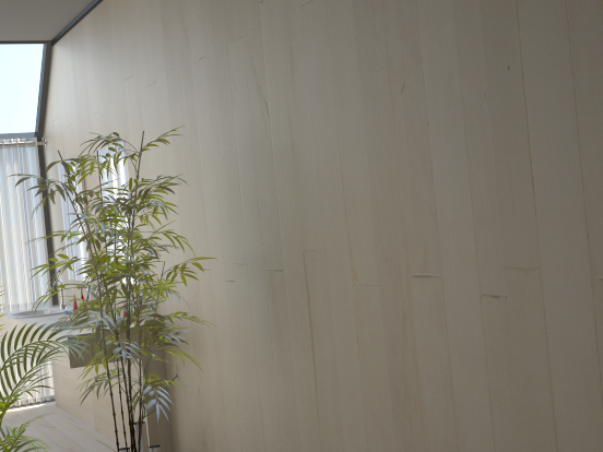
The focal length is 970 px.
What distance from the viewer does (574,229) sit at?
2416 millimetres

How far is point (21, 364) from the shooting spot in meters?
7.45

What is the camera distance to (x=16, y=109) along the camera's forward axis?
17.2 m

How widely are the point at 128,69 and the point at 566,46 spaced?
357 centimetres

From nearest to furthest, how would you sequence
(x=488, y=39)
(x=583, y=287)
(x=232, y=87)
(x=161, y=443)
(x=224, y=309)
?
1. (x=583, y=287)
2. (x=488, y=39)
3. (x=232, y=87)
4. (x=224, y=309)
5. (x=161, y=443)

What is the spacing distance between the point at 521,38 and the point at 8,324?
515cm

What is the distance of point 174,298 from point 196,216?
24.1 inches

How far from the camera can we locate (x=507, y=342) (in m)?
2.69

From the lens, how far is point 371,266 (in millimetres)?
3295

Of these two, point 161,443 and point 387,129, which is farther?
point 161,443

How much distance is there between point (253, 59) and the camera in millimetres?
3991

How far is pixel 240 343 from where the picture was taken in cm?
439

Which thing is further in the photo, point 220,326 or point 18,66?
point 18,66

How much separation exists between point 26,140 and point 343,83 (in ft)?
15.7

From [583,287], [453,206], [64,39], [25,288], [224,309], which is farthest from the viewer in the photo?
[25,288]

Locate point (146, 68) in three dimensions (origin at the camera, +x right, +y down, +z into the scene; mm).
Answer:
(-840, -858, 5223)

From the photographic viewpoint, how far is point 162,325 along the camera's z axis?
387cm

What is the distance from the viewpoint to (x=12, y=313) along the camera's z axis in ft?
22.6

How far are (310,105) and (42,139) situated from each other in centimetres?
460

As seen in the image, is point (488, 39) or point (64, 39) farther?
point (64, 39)

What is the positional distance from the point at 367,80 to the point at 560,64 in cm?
91

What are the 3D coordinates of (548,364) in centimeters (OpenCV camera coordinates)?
(64, 36, 254)

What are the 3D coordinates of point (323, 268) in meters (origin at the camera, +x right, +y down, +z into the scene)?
(0.08, 0.16, 3.60)
